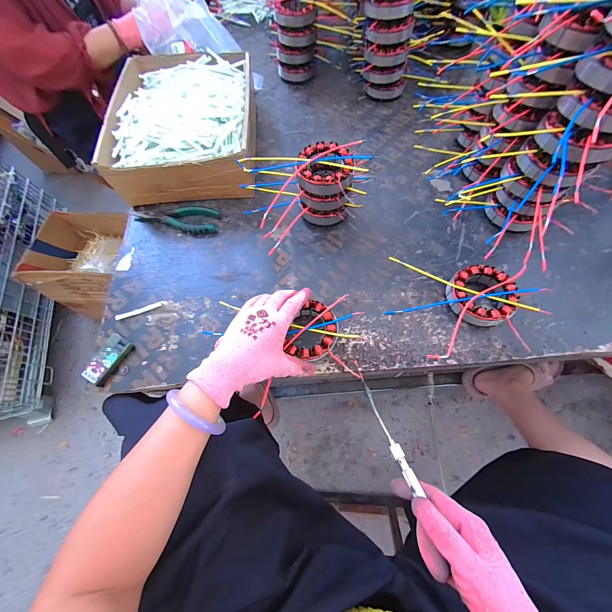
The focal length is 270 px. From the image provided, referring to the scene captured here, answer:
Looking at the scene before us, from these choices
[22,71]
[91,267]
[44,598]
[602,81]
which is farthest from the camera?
[91,267]

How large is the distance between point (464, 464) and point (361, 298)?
2.310 feet

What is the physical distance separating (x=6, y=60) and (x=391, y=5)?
2.588ft

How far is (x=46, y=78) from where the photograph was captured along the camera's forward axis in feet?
2.05

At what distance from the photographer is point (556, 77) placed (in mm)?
334

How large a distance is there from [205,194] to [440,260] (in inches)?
16.29

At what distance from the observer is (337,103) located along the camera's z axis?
617mm

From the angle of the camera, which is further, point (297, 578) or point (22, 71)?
point (22, 71)

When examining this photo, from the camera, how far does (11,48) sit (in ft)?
1.86

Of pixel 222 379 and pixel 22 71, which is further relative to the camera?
pixel 22 71

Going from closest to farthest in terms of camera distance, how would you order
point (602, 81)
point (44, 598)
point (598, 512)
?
point (44, 598)
point (602, 81)
point (598, 512)

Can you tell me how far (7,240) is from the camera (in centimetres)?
84.9

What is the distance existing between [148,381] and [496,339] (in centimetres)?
48.0

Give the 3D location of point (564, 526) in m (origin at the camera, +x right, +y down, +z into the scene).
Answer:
(0.331, 0.282, 0.345)

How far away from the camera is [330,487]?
2.561ft

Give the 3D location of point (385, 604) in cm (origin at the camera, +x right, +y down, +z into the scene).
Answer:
(9.1, 34.1, 30.9)

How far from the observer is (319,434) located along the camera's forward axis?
84.9 cm

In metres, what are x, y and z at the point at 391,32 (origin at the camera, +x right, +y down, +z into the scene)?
(0.161, -0.517, 0.511)

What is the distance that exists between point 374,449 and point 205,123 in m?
0.91

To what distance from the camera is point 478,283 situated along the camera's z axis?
0.41 m

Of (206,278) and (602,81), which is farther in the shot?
(206,278)

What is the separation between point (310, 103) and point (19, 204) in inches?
40.50

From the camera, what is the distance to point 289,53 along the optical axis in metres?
0.60
